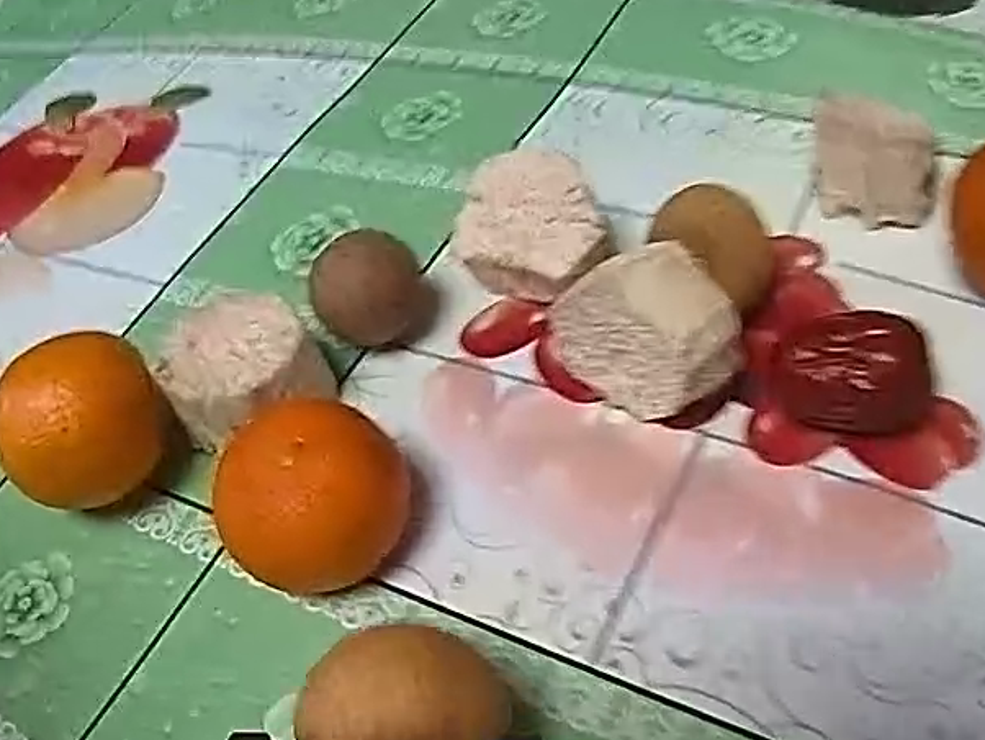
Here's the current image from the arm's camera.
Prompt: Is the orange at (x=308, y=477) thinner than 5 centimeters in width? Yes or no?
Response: yes

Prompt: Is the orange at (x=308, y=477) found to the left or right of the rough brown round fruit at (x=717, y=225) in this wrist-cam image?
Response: left

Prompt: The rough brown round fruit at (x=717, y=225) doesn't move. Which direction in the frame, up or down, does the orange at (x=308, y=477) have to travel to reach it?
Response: up

